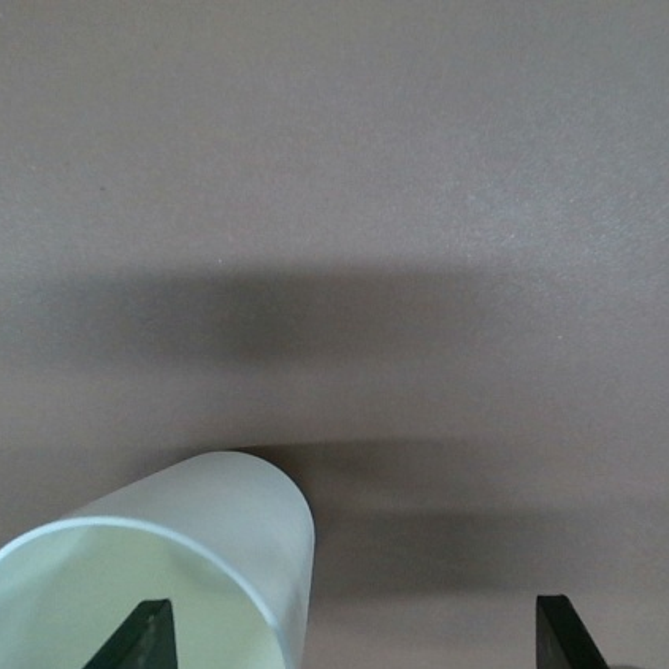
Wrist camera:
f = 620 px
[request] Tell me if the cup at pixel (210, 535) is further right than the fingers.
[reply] No
